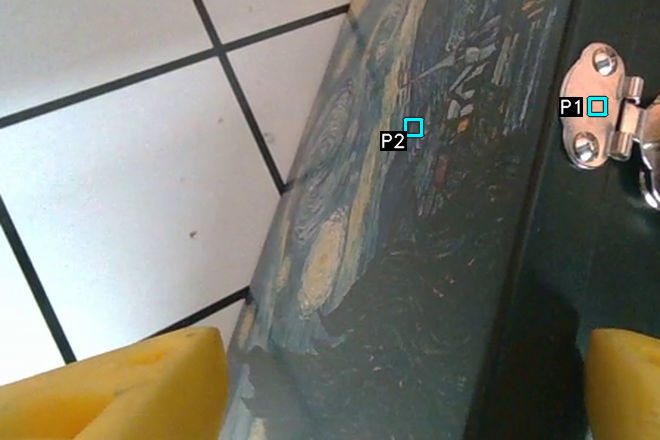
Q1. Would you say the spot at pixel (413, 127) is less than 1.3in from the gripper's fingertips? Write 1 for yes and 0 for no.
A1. 0

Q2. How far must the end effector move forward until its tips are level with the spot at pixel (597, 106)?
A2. Roughly 0.9in.

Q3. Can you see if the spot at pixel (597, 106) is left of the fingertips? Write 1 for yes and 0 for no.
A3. 0

